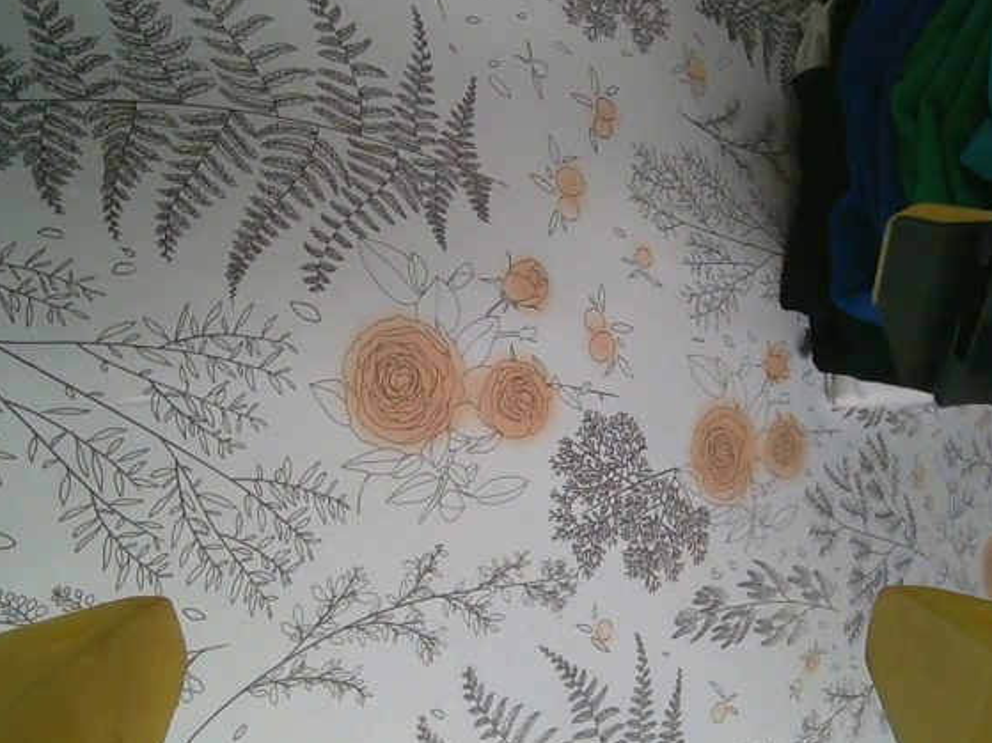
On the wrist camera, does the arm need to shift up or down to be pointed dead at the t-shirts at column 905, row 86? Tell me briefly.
Should be up.
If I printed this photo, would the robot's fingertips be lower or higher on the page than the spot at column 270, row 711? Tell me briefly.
In the photo, the robot's fingertips appear higher than the spot at column 270, row 711.
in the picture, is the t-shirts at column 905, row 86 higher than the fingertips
Yes.
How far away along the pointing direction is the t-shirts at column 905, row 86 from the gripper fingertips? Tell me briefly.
Close to 23.5 centimetres.
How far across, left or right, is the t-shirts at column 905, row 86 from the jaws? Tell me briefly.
15.9 centimetres right, more or less.
